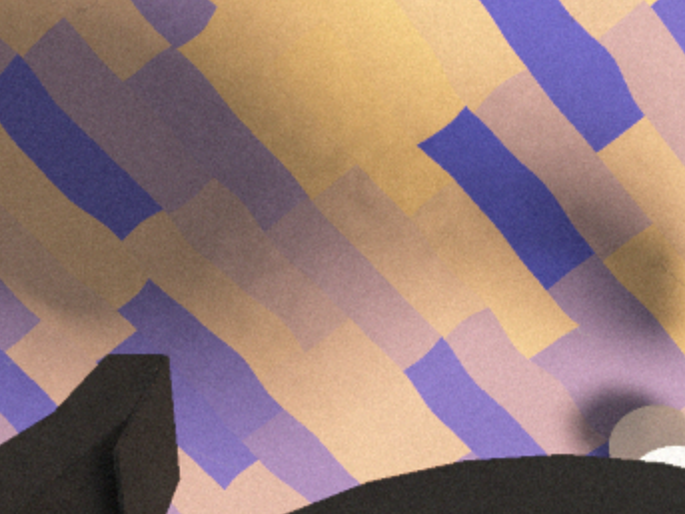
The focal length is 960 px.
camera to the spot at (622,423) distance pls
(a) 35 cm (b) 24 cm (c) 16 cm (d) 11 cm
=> c
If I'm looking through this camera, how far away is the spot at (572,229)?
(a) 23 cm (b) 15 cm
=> b
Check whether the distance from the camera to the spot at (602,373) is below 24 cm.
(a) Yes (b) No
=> a
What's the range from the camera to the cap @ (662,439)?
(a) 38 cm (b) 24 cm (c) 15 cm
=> c
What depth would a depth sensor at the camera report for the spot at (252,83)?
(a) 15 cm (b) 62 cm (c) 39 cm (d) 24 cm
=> a
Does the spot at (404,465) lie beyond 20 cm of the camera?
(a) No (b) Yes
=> a
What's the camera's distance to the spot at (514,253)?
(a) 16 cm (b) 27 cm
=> a
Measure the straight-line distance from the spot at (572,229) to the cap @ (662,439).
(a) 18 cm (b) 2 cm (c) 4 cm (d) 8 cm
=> c
